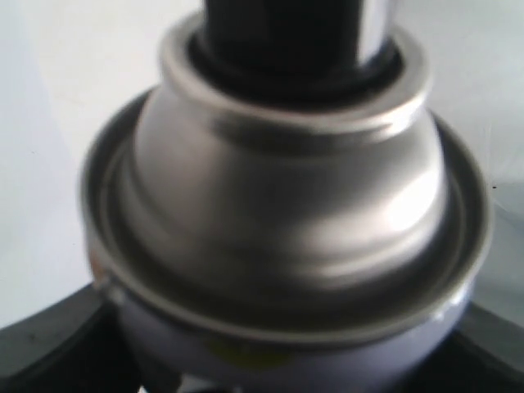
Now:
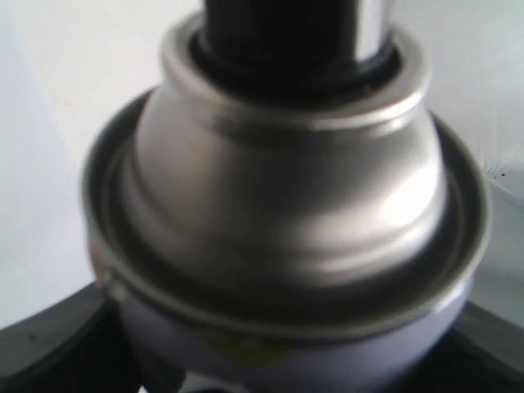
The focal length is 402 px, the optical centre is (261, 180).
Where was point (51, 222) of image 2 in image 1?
[49, 217]
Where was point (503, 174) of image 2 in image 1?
[494, 187]
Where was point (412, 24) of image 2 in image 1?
[411, 36]
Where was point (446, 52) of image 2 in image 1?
[444, 65]
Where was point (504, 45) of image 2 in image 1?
[501, 60]
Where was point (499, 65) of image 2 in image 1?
[495, 80]
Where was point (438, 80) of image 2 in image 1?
[435, 92]
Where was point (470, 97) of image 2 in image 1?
[465, 110]
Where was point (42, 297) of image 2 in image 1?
[37, 292]
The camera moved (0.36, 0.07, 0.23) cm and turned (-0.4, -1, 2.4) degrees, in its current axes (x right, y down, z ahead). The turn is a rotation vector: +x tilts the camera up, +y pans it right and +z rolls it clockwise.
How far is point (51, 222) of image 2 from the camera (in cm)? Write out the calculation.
In image 1: (49, 217)
Lens distortion: small
Without the rotation = (49, 217) rotated by (0.4, 1, -2.4) degrees = (60, 222)
Disparity in x = 60 - 51 = 9 px, too small to triangulate
Estimated depth ≈ 20.9 cm
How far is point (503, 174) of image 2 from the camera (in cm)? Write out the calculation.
In image 1: (494, 187)
Lens distortion: small
Without the rotation = (494, 187) rotated by (0.4, 1, -2.4) degrees = (503, 174)
Disparity in x = 503 - 503 = 0 px, too small to triangulate
Estimated depth ≈ 78.9 cm
